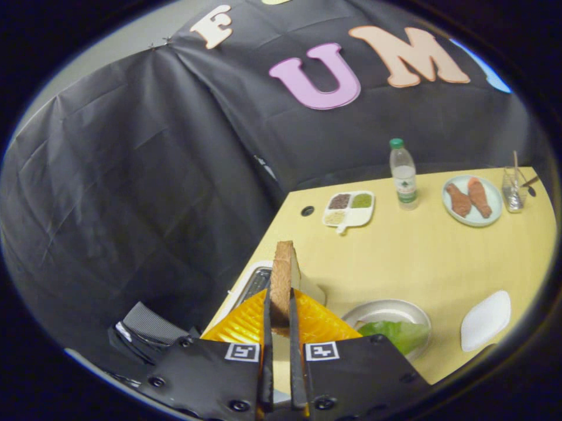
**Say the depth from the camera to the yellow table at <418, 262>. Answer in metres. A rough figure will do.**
0.34

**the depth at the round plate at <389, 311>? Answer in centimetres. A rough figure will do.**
28

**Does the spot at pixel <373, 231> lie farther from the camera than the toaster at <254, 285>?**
Yep.

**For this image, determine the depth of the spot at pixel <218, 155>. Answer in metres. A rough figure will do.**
0.84

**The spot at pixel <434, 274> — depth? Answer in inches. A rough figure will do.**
11

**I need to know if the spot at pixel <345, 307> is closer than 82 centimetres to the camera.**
Yep.

